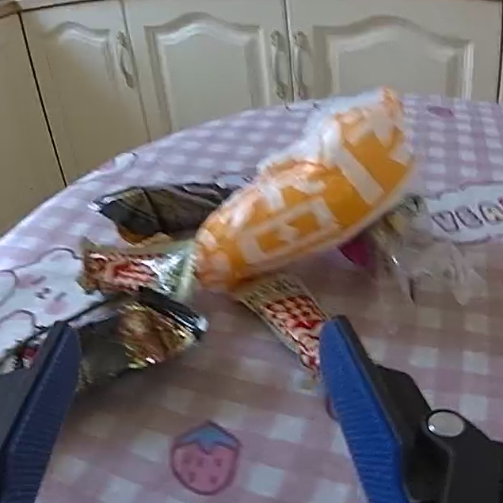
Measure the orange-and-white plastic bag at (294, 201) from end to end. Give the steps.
Real size ≈ 11.4 cm
Edge pixels: (196, 270), (405, 125)
Size in the image = sqrt((405 - 196)^2 + (270 - 125)^2) = 254 px
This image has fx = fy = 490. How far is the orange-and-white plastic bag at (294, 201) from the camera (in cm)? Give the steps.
Depth = focal length * real size / size in the image = 490 * 11.4 / 254 = 22.0 cm
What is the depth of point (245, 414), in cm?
18.3
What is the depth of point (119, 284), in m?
0.24
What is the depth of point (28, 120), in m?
1.39
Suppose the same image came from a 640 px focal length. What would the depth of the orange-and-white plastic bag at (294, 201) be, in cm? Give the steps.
Depth = focal length * real size / size in the image = 640 * 11.4 / 254 = 28.7 cm
